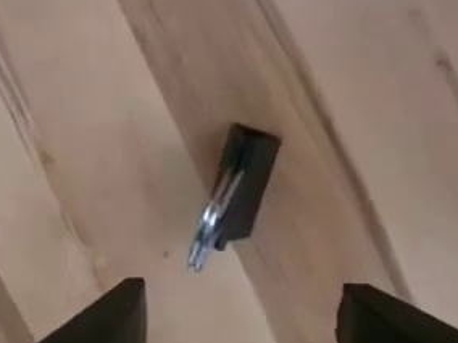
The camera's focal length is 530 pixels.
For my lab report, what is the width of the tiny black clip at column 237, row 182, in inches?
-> 0.6 in
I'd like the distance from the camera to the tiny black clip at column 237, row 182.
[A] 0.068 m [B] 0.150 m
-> B
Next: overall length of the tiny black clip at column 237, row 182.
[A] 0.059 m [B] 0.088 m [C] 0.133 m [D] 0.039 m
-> D
